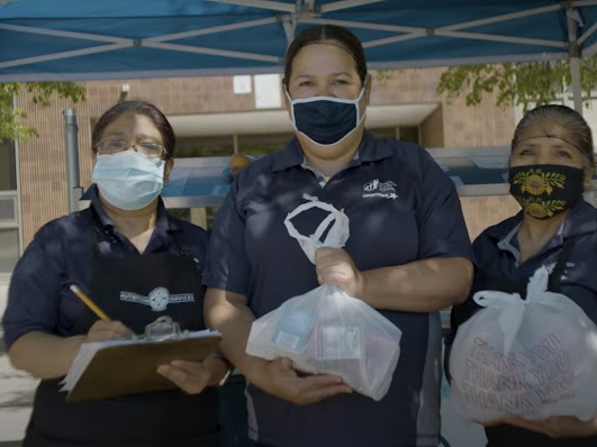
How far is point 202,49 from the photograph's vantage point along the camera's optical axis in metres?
5.23

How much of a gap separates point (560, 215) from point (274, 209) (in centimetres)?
98

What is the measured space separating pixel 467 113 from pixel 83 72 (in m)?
12.4

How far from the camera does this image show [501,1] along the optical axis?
16.4ft

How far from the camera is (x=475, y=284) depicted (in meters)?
2.36

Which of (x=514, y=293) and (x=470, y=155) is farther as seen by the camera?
(x=470, y=155)

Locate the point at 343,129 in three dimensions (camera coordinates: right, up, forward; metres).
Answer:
(0.13, 0.27, 2.15)

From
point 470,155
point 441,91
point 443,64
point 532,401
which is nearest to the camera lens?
point 532,401

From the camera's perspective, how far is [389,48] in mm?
5593

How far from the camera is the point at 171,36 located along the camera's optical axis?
509 centimetres

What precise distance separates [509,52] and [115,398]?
4.36m

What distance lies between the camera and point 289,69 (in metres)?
2.20

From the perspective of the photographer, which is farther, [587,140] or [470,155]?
[470,155]

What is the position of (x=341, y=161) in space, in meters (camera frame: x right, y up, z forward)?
(0.13, 0.19, 2.20)

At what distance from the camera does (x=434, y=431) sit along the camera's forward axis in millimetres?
2083

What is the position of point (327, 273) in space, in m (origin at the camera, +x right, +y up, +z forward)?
(0.07, -0.13, 1.87)

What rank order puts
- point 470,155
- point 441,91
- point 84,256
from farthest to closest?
point 441,91 → point 470,155 → point 84,256

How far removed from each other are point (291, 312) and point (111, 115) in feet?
3.51

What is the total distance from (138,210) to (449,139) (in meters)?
14.7

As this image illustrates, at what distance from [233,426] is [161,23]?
2.95 meters

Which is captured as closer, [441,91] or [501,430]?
[501,430]

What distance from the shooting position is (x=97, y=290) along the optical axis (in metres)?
2.25

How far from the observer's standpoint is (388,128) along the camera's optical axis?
18538 mm
